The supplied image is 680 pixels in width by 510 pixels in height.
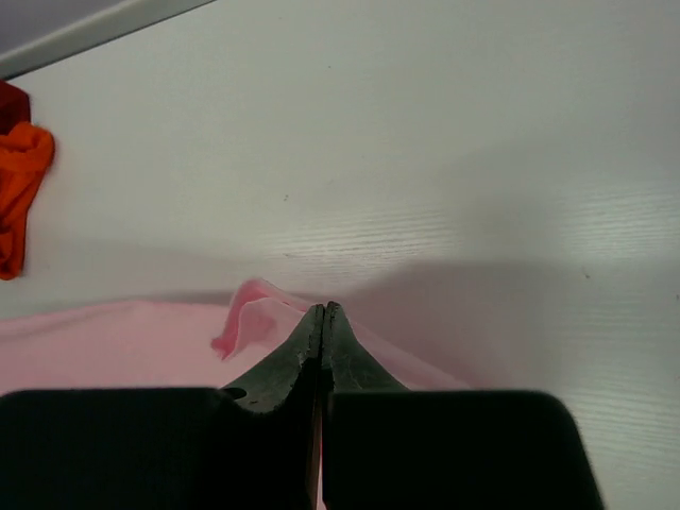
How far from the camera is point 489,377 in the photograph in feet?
0.995

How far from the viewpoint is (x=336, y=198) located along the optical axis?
35.0 cm

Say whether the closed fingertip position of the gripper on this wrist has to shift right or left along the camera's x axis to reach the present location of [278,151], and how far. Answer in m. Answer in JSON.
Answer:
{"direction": "left", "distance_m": 0.051}

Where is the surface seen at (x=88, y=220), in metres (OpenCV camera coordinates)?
(-0.301, -0.045, 0.495)

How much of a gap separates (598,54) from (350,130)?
176 mm

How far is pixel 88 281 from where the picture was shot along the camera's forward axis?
1.646ft

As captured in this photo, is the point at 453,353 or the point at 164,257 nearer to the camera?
the point at 453,353

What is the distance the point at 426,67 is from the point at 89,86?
0.395 meters

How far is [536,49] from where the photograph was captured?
279mm

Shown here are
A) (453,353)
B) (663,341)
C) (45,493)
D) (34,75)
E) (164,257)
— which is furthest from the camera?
(34,75)

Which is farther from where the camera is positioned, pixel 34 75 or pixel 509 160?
pixel 34 75

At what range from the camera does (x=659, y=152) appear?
0.828 feet

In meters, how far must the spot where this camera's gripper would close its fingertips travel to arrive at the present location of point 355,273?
0.198

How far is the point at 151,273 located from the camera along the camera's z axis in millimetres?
453

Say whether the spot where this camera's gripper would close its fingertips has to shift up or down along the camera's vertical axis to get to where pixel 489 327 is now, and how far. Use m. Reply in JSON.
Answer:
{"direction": "down", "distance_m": 0.031}

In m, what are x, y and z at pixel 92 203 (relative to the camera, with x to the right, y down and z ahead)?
(-0.292, -0.064, 0.489)

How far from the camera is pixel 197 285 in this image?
1.392ft

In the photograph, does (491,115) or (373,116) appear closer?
(491,115)

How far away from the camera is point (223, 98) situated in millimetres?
396

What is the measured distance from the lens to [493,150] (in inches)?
11.57

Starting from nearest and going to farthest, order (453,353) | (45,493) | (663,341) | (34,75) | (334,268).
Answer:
(45,493), (663,341), (453,353), (334,268), (34,75)

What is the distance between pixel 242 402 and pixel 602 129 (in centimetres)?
28.8

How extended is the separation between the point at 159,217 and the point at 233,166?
0.361 ft

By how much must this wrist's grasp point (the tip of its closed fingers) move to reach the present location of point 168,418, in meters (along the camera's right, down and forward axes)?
(-0.008, -0.007, -0.117)

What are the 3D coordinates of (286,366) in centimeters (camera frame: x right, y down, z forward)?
(-1.2, 2.3, 8.9)

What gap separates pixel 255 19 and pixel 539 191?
0.940 feet

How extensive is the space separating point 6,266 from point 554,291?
2.027 feet
